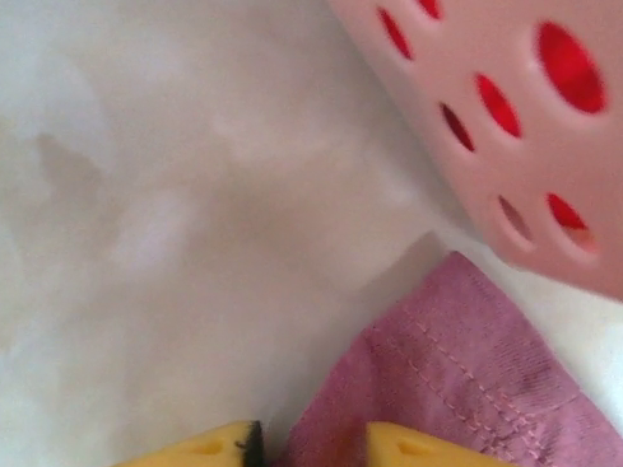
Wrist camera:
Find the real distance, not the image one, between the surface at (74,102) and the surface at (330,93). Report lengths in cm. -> 4.6
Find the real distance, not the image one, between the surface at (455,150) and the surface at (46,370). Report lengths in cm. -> 8.2
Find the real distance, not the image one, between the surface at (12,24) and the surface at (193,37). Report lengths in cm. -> 3.2
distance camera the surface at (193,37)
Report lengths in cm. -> 9.1
